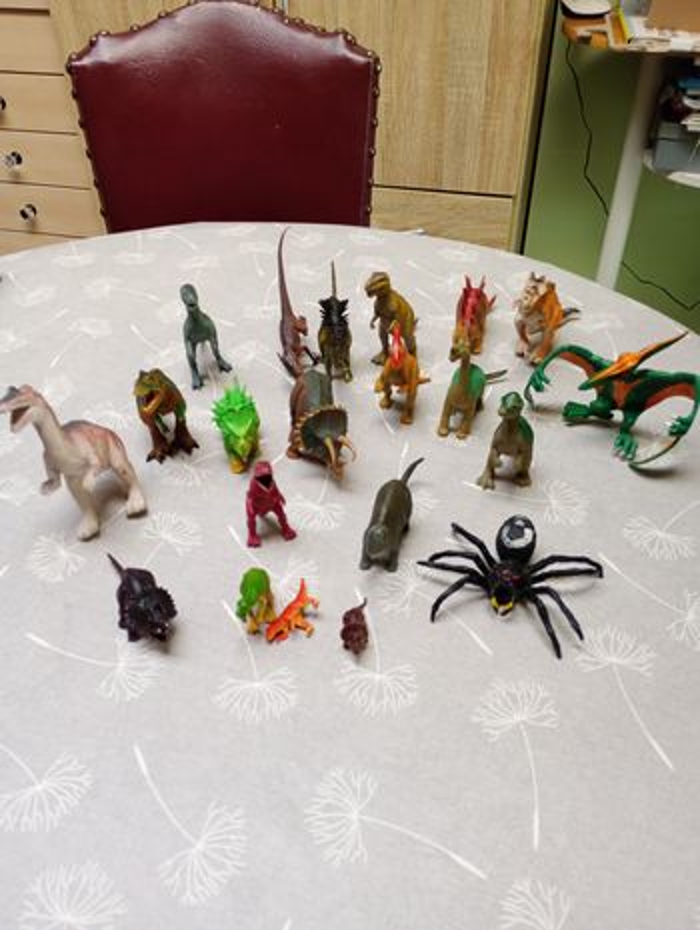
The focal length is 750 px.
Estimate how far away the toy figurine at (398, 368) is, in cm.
81.2
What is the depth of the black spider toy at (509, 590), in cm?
54.2
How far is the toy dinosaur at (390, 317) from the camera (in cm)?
90.0
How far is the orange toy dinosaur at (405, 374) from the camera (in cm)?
81.2
